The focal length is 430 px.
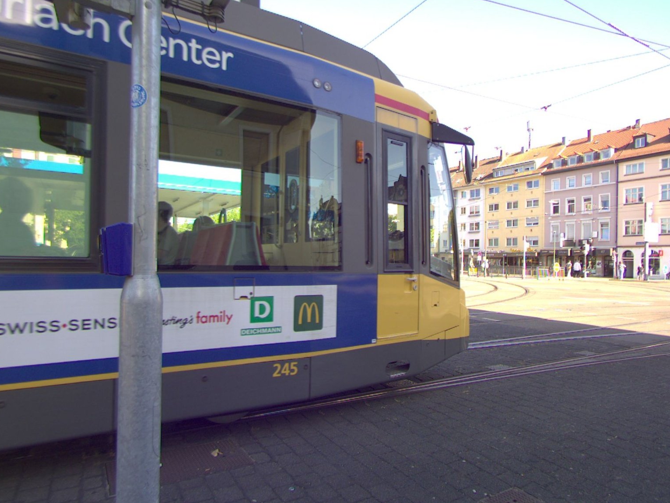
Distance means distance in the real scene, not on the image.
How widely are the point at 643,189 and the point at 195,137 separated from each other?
6172 centimetres

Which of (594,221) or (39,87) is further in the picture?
(594,221)

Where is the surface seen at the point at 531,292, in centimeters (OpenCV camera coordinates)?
(793, 160, 1754)

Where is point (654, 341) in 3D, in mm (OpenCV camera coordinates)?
(5591, 1508, 7599)

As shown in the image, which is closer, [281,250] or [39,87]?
[39,87]

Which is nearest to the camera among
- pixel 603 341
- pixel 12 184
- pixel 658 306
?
pixel 12 184

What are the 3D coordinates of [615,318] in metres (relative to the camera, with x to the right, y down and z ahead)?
(6.67, 1.52, 10.31)

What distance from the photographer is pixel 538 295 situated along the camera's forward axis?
53.0ft

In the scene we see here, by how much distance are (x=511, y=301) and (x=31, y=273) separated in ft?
44.9

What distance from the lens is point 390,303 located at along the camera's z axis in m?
4.00

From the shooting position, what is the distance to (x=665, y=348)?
6.76 metres

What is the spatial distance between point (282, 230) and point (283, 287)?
485mm

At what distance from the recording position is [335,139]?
3660 millimetres

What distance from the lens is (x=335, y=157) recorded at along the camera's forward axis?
12.0 ft

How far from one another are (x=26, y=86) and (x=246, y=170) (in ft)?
8.31

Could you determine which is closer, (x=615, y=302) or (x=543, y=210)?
(x=615, y=302)

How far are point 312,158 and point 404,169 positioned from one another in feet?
4.68

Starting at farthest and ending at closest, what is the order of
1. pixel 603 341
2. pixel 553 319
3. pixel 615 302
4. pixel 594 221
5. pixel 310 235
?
1. pixel 594 221
2. pixel 615 302
3. pixel 553 319
4. pixel 603 341
5. pixel 310 235

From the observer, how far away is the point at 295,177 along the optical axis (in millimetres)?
3321

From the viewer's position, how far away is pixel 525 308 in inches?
471

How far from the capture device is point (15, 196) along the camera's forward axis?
244 cm

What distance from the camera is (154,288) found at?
2.79m

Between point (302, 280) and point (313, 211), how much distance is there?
0.54 m
